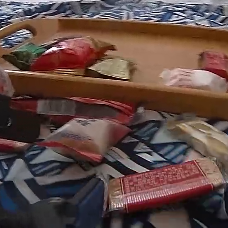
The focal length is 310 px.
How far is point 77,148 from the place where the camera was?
193 millimetres

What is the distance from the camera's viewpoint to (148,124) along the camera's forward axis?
24.5cm

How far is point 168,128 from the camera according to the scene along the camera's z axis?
0.779ft

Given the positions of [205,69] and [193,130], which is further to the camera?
[205,69]

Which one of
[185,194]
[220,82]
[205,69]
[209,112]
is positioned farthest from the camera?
[205,69]

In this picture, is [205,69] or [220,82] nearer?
[220,82]

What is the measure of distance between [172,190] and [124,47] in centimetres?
30.7

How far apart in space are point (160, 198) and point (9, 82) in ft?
0.699

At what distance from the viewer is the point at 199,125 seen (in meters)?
0.224

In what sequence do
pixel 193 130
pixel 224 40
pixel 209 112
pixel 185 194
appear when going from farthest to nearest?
pixel 224 40 → pixel 209 112 → pixel 193 130 → pixel 185 194

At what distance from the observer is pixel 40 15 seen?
2.033 ft

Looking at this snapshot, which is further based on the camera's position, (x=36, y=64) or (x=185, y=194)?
(x=36, y=64)

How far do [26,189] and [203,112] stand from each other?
153 millimetres

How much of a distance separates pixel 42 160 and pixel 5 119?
0.067 m

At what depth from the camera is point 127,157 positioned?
0.211 m

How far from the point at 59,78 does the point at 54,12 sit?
1.359 ft

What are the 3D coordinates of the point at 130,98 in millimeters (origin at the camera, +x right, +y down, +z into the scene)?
(14, -14, 265)

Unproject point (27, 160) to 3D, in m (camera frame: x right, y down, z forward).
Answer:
(-0.061, 0.032, 0.212)

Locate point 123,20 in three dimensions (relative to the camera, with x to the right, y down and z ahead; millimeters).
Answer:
(13, -152, 493)

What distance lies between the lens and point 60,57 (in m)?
0.303

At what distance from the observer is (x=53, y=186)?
18.7 centimetres

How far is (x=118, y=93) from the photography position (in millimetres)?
268

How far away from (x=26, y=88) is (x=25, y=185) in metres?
0.133
